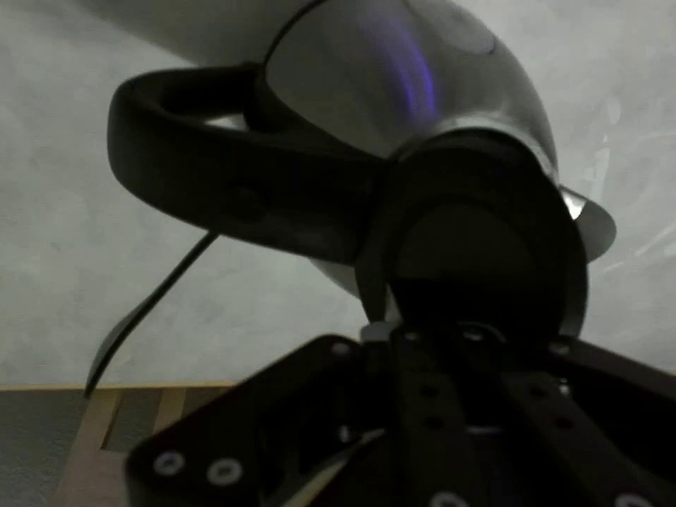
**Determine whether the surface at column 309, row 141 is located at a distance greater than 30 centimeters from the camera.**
no

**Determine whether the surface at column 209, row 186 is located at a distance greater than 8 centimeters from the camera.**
yes

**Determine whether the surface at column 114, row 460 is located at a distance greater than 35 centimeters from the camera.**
yes

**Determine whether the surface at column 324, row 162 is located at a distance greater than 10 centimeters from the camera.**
yes

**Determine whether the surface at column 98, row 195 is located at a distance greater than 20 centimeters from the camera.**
yes

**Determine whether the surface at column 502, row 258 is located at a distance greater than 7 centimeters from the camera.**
yes

